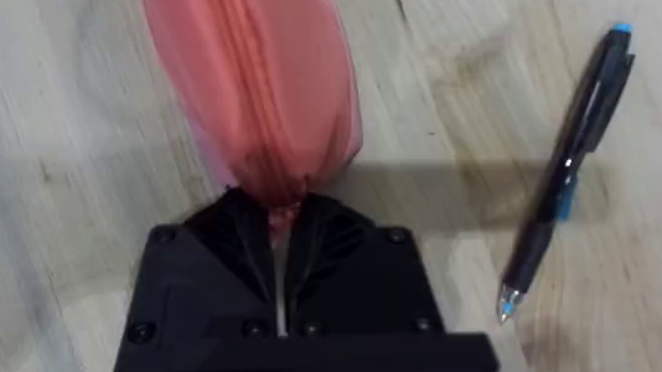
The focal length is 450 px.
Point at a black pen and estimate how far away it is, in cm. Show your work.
Position in the image: (563, 190)
Edges: (500, 320), (627, 23)
Span in pixels = sqrt((627 - 500)^2 + (320 - 23)^2) = 323 px
True span: about 14.9 cm
Depth = focal length * true span / span in pixels = 450 * 14.9 / 323 = 20.8 cm
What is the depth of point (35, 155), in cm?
25.5
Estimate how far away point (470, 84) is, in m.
0.220
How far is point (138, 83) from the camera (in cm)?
24.4
